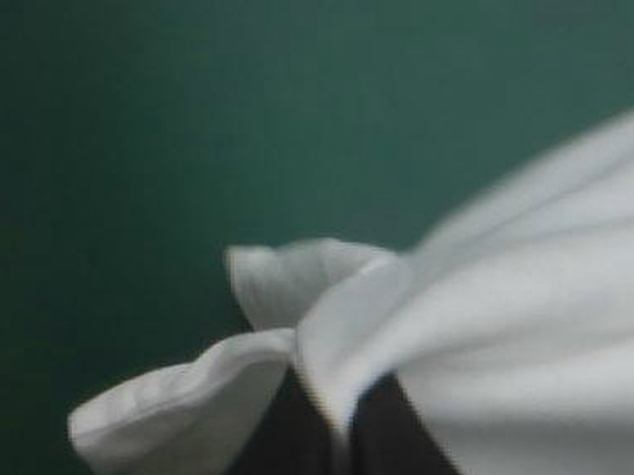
the surface at (355, 395) depth: 103 millimetres.
the surface at (322, 393) depth: 104 millimetres.
the surface at (144, 24) depth: 408 millimetres.
the surface at (176, 342) depth: 375 millimetres.
the surface at (290, 96) depth: 400 millimetres.
